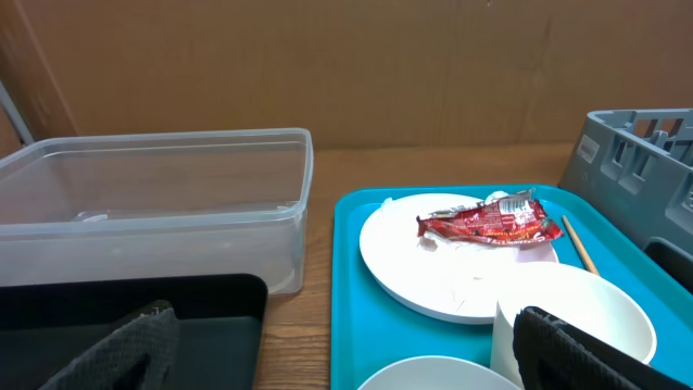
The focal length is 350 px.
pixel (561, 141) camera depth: 24.5 inches
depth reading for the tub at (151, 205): 17.3 inches
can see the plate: yes
